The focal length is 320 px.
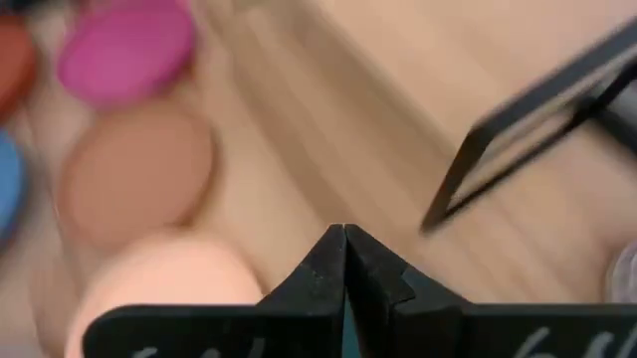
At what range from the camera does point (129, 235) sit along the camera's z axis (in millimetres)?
335

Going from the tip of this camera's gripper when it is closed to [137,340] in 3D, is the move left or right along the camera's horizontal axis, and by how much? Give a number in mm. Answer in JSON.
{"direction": "left", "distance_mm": 30}

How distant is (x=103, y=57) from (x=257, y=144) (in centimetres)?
26.9

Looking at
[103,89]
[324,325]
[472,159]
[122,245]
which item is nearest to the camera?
[324,325]

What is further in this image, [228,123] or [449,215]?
[228,123]

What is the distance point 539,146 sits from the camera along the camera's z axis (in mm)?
314

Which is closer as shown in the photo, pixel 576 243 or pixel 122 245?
pixel 576 243

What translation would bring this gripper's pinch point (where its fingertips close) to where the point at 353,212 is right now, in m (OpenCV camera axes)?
(0.025, 0.013, 0.206)

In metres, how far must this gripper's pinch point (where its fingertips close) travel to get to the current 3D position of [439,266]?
0.212

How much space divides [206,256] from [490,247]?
26.7cm

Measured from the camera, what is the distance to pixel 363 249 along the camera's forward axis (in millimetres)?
84

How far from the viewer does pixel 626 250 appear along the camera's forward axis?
27.0 centimetres

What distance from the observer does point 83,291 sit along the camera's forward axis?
1.048 feet

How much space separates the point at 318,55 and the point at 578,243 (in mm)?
327

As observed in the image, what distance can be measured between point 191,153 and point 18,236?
0.210 m

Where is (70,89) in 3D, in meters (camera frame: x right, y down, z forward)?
(-0.325, -0.119, 0.418)

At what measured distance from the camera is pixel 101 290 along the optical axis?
0.317 metres

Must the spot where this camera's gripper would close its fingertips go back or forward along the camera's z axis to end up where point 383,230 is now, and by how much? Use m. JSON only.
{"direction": "forward", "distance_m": 0.195}

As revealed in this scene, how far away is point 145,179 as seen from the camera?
0.356 metres

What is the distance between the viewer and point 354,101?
36.0cm

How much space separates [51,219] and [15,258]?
5.1cm

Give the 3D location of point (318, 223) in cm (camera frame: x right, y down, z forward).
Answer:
(0.1, 4.2, 31.5)

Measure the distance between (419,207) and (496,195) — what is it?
7.3 centimetres

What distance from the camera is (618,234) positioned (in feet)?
0.907

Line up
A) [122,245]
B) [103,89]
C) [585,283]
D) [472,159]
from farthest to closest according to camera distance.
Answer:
1. [103,89]
2. [122,245]
3. [585,283]
4. [472,159]

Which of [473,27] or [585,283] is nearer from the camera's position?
[585,283]

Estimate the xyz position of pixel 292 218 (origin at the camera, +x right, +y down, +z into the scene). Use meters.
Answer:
(-0.025, 0.038, 0.320)
